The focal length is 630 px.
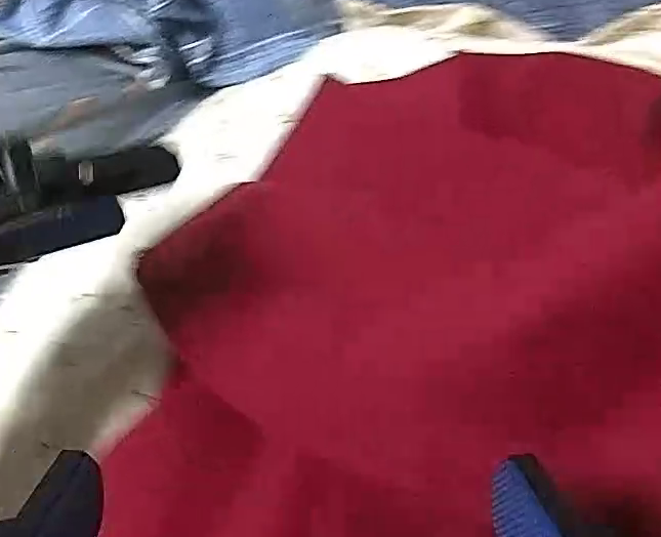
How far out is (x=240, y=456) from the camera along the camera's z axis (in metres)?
0.207

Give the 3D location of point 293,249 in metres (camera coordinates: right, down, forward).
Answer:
(-0.014, -0.007, 0.248)

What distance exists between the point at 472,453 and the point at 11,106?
439mm

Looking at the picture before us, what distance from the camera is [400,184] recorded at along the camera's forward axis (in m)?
0.257

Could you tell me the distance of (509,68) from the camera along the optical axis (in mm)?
298

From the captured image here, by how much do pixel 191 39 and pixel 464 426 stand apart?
1.386ft

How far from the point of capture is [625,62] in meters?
0.295

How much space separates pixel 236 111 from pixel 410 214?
0.676 feet

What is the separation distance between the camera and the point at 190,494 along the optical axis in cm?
20.1

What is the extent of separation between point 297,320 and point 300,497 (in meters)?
0.064

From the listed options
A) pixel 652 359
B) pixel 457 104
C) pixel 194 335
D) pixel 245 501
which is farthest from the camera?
pixel 457 104

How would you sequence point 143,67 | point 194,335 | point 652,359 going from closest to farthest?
1. point 652,359
2. point 194,335
3. point 143,67

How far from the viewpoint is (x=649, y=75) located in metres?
0.270

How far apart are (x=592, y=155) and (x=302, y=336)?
0.481 feet

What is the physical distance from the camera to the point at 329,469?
0.192 m

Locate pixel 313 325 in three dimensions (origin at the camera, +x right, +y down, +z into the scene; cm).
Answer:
(-0.6, 2.0, 21.9)

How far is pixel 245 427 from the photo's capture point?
21.4 centimetres

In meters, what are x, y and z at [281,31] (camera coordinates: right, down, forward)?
(-0.035, -0.180, 0.453)

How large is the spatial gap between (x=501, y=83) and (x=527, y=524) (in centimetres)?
24.4

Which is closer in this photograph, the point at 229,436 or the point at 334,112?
the point at 229,436

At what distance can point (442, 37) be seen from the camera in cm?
35.9

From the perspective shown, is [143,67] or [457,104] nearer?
[457,104]

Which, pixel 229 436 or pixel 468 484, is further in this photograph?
pixel 229 436
